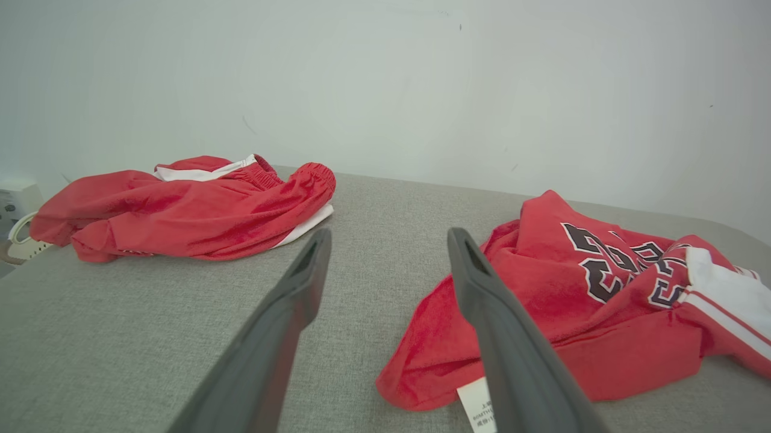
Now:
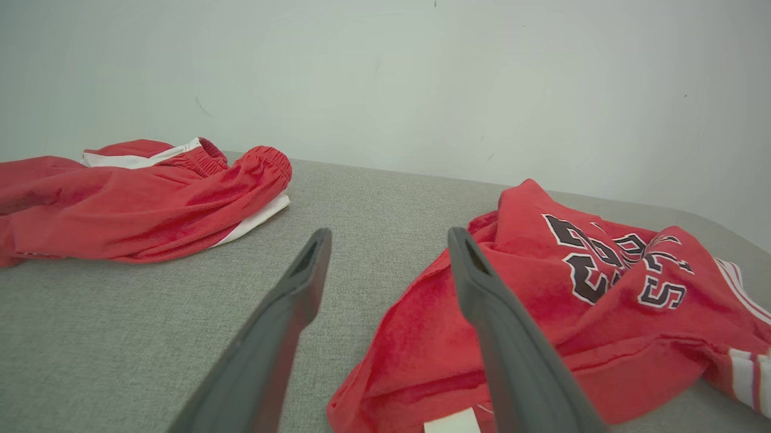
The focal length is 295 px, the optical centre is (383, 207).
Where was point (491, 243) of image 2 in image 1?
[513, 248]
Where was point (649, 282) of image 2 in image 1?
[659, 285]
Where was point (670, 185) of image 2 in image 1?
[699, 195]
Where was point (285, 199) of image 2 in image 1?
[330, 208]
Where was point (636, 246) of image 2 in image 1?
[654, 254]
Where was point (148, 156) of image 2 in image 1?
[211, 170]
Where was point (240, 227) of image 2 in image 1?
[294, 232]
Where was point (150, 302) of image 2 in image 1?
[226, 292]
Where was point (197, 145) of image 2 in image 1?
[253, 161]
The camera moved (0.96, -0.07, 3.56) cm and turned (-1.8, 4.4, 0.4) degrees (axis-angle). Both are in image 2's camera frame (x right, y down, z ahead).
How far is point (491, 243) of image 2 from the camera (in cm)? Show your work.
In image 1: (513, 248)
Lens distortion: small
Without the rotation = (513, 248) rotated by (1.8, -4.4, -0.4) degrees = (487, 237)
Parallax in y = 237 - 243 = -6 px, too small to triangulate
Estimated depth ≈ 24.2 cm
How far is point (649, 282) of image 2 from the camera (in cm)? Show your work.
In image 1: (659, 285)
Lens distortion: too large to triangulate
Estimated depth ≈ 20.5 cm
